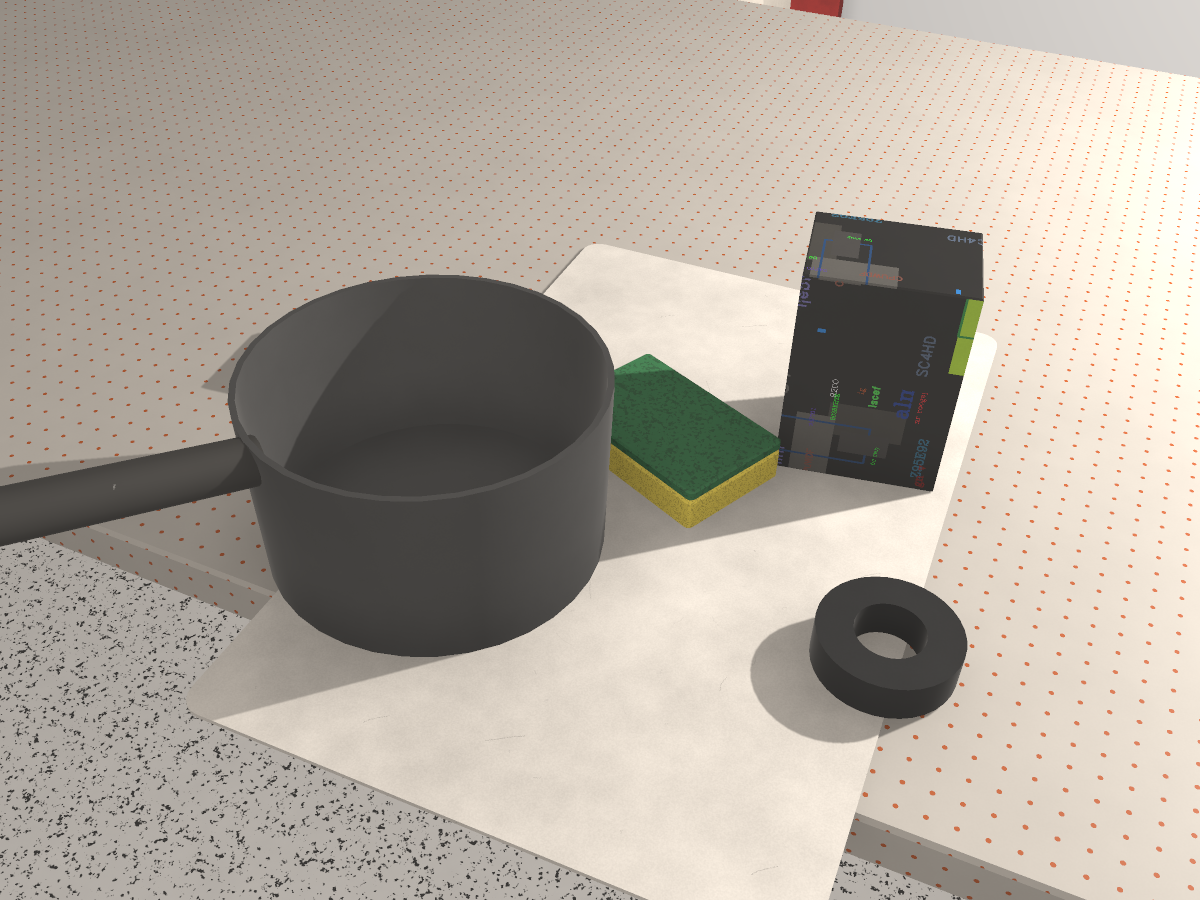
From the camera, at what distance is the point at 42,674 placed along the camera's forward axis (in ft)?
4.959

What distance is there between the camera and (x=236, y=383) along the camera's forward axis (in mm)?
516

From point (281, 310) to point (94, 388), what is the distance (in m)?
0.123

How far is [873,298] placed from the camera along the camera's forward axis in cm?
55.1

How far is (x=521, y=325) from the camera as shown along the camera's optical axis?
592 millimetres

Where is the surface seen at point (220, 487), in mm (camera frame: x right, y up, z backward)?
(-154, -15, -477)

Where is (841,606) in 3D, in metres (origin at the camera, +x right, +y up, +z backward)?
(0.108, -0.070, -0.523)

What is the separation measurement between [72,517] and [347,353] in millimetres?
183

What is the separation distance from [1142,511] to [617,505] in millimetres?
272

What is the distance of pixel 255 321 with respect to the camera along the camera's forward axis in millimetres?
727

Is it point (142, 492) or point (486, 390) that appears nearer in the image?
point (142, 492)

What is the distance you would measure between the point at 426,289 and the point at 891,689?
294mm

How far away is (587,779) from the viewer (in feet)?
1.553

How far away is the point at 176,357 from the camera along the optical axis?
0.696m

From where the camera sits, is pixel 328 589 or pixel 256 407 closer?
pixel 328 589

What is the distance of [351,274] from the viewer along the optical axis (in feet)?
2.534

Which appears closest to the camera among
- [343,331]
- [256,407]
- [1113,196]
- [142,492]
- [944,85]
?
[142,492]
